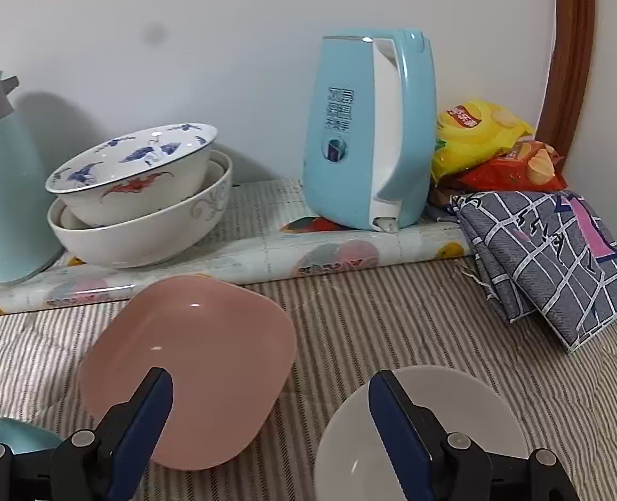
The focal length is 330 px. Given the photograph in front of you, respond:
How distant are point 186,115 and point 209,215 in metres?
0.174

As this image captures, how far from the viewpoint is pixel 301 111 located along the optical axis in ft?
1.300

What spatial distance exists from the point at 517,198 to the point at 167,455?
15.68 inches

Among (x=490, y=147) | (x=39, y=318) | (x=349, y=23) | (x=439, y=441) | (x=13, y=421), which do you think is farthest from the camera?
(x=490, y=147)

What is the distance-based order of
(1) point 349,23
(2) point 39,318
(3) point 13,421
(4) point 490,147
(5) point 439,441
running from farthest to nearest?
(4) point 490,147 → (1) point 349,23 → (2) point 39,318 → (3) point 13,421 → (5) point 439,441

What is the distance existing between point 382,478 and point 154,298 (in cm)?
22.0

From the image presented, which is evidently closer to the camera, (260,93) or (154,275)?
(154,275)

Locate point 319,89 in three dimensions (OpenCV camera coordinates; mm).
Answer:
(15, -162, 301)

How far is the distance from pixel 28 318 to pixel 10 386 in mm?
82

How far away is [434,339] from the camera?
256 millimetres

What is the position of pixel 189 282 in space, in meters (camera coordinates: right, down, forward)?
(-0.097, 0.025, 0.255)

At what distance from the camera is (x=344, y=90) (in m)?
0.277

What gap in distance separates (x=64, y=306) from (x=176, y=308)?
122 mm

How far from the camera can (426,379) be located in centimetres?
17.0

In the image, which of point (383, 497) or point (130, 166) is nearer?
point (383, 497)

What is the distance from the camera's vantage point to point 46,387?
19.1cm

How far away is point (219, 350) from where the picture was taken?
238 millimetres

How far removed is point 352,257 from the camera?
293 mm

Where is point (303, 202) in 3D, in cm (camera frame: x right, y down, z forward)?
(-0.5, -5.8, 39.7)

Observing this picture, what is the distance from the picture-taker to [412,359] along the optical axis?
0.241m

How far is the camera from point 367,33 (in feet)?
0.804

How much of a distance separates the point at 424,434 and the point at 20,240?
15.50 inches
